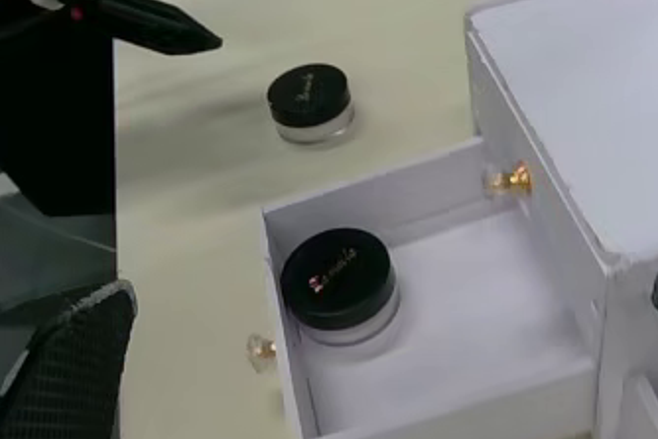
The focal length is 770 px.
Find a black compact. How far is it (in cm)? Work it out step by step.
Pixel: (337, 282)
Edge pixels: (322, 232), (358, 340)
Size in the image = sqrt((358 - 322)^2 + (340 - 232)^2) = 114 px
True size: about 5.6 cm
Distance from the camera = focal length * true size / size in the image = 770 * 5.6 / 114 = 37.8 cm
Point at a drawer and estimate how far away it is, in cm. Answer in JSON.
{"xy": [501, 335], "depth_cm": 35.5}
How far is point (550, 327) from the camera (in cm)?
34.6
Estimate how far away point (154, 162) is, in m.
0.51
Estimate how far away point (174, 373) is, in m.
0.39
